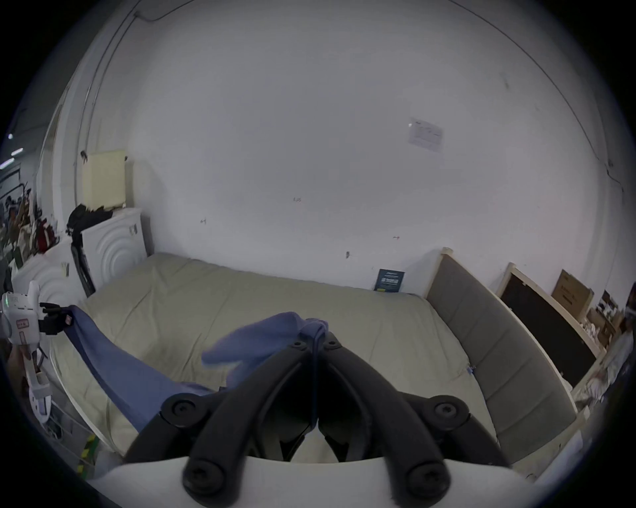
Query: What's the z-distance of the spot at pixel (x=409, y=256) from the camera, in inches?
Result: 43.0
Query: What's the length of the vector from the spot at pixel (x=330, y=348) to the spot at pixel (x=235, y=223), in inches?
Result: 45.5
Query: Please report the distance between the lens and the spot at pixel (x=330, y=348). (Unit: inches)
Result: 3.5
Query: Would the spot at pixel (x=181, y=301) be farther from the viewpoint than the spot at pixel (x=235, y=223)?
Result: No.
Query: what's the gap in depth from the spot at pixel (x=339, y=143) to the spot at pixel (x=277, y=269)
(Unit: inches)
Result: 11.5
